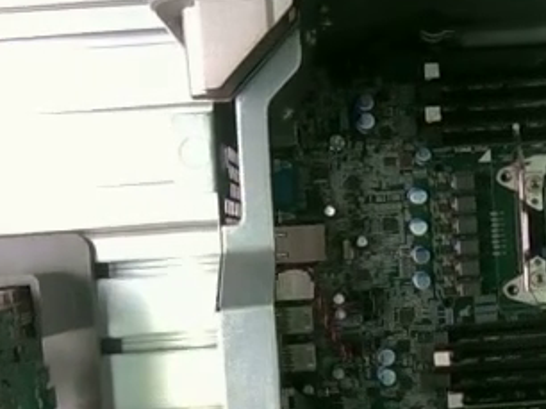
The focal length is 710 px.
Along the viewing direction, how far away is pixel (25, 166)?
approx. 38.3 centimeters
Checking: how far is the motherboard @ (386, 213) from pixel (127, 350)?
approx. 15.2 centimeters
Give me the direct distance from pixel (136, 379) to pixel (25, 81).
approx. 16.4 centimeters
Need depth of the motherboard @ (386, 213) from the camera.
approx. 34.2 centimeters
What is the direct line distance between pixel (25, 166) and pixel (118, 236)?
approx. 6.0 centimeters
How far is pixel (25, 81) from me, looking through this camera?
approx. 38.5 centimeters
